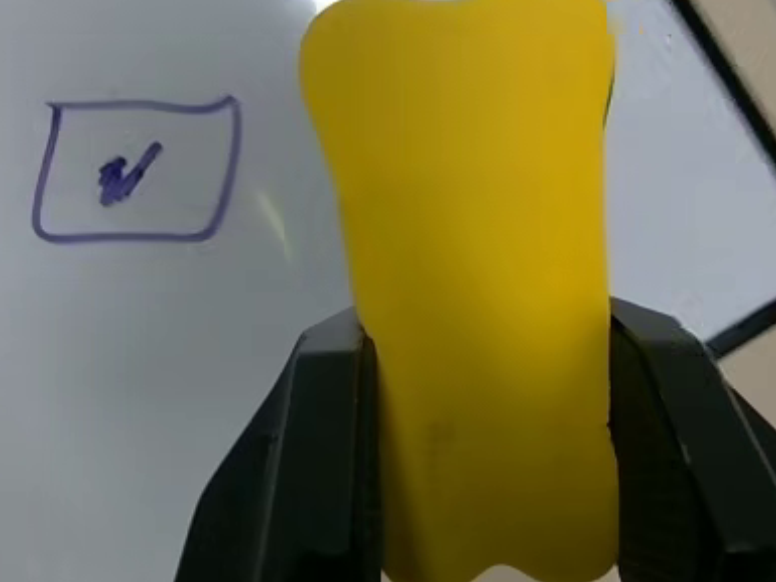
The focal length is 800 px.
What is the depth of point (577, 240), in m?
0.082
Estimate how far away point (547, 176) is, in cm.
8.2
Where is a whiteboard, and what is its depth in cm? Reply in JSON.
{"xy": [57, 240], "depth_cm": 16.7}
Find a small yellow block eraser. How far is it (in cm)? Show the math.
Position in the image: (456, 109)
Edge pixels: (453, 1), (488, 566)
Size in the image = sqrt((488 - 453)**2 + (566 - 1)**2) = 566 px
True size ~ 5.9 cm
Depth = focal length * true size / size in the image = 800 * 5.9 / 566 = 8.3 cm
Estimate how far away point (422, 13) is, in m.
0.084
